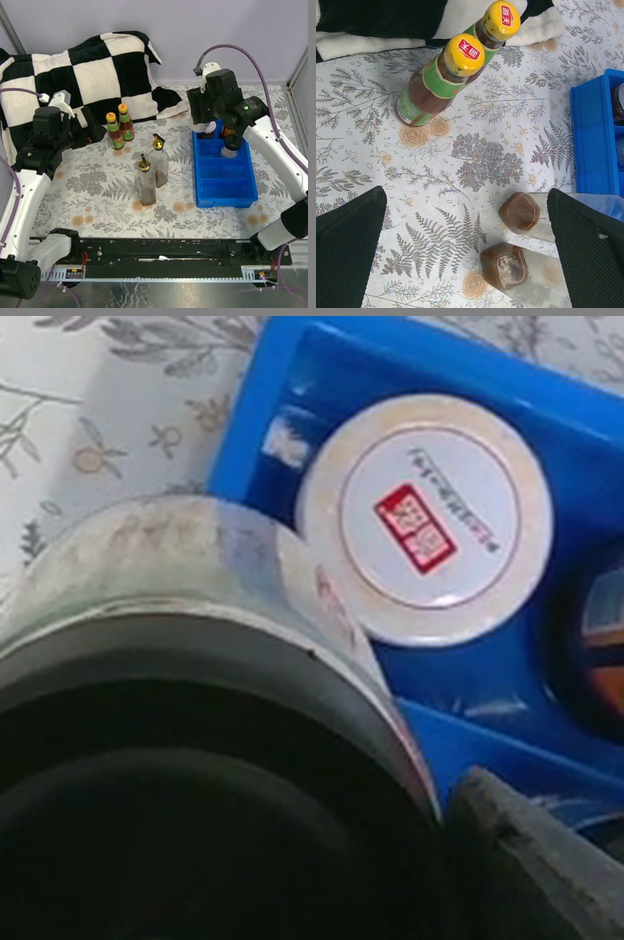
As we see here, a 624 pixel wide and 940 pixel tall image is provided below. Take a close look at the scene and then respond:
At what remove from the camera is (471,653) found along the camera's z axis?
1.369ft

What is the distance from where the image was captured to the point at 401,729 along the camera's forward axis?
141 millimetres

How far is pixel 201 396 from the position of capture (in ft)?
1.364

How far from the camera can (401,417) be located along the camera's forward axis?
32.0 cm

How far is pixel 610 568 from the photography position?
0.370m

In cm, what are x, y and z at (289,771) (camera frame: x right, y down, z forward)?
(-0.2, 1.3, 12.0)

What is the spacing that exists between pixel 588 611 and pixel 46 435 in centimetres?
17.3

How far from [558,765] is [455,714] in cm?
3.5

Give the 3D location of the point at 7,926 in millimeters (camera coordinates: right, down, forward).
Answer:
(-29, 28, 120)

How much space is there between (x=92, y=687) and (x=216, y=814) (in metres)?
0.016

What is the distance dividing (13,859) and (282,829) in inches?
0.98

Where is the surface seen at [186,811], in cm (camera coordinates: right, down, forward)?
(-1.2, 1.7, 11.9)

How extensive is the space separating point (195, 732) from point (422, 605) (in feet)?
0.669

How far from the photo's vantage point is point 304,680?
0.126 meters

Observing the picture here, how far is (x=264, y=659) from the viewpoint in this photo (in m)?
0.128

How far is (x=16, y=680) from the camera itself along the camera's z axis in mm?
122

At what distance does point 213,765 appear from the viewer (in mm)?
119
